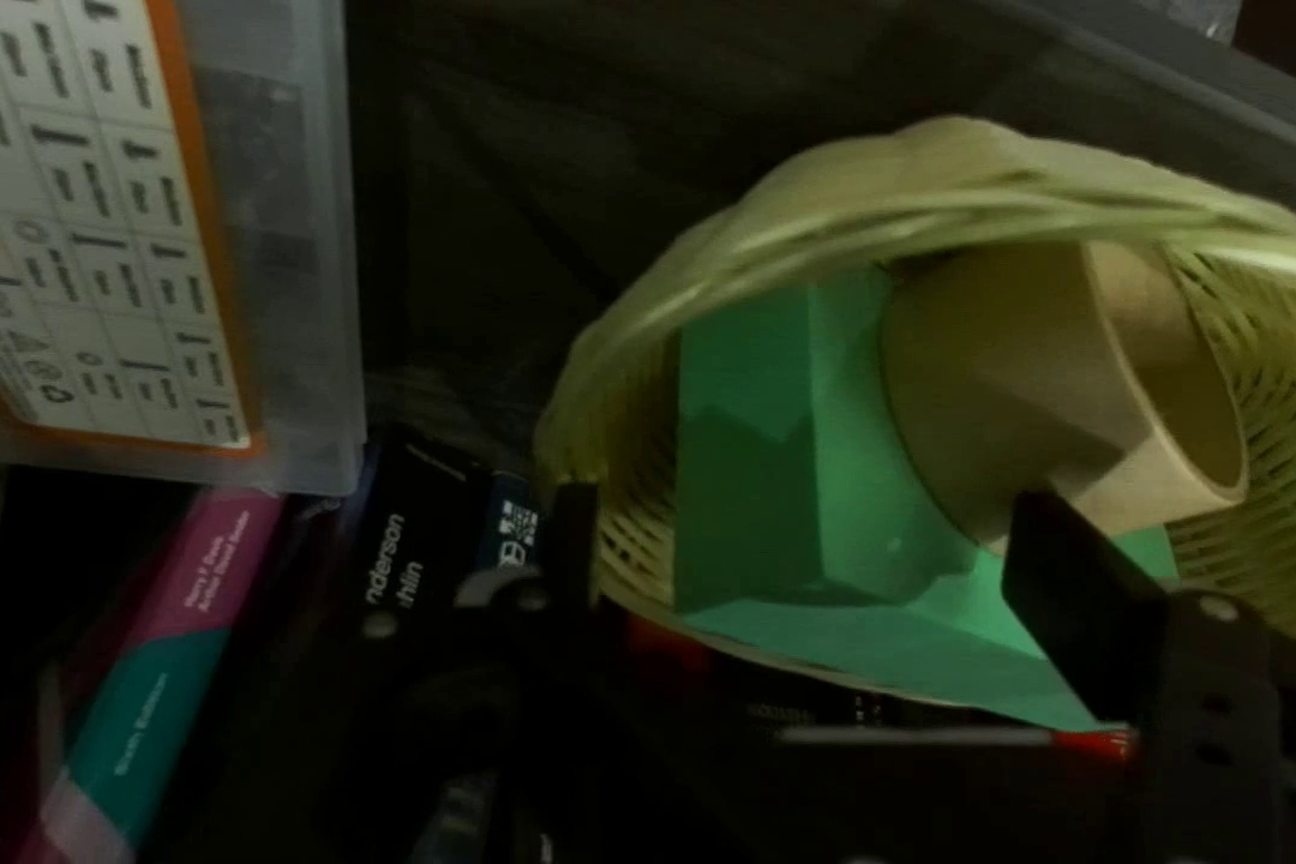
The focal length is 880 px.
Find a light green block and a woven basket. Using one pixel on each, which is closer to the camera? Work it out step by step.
Light green block: pixel (833, 574), depth: about 14.1 cm
Woven basket: pixel (966, 160), depth: about 11.8 cm
Depths: 11.8 < 14.1
Answer: woven basket
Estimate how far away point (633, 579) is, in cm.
20.1
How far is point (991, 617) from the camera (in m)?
0.164
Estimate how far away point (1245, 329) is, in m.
0.207
